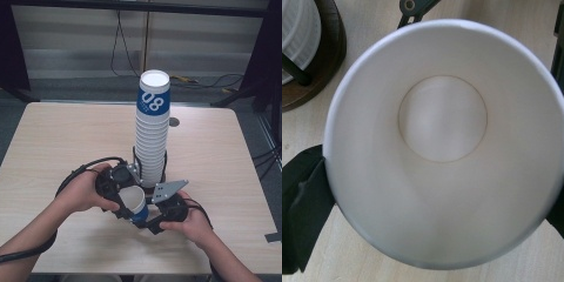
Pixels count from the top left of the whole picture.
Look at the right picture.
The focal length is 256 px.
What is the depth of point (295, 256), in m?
0.07
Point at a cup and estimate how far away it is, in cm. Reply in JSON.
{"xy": [442, 118], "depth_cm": 12.3}
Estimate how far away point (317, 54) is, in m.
0.16
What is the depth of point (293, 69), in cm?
13.8
